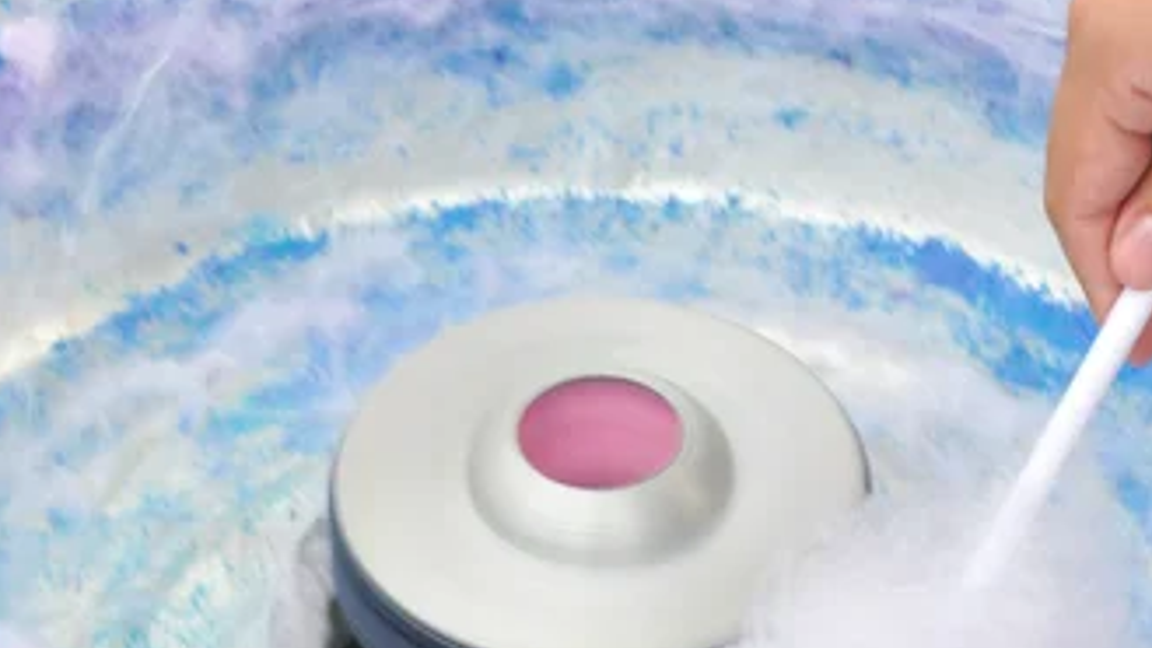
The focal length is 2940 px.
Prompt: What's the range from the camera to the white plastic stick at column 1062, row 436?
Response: Approximately 74 centimeters.

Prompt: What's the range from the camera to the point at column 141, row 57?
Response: Approximately 94 centimeters.

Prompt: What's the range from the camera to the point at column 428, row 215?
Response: Approximately 102 centimeters.

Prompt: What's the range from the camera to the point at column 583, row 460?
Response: Approximately 82 centimeters.

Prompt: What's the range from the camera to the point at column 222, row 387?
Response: Approximately 99 centimeters.

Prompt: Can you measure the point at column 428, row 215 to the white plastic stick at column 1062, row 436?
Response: Approximately 35 centimeters.

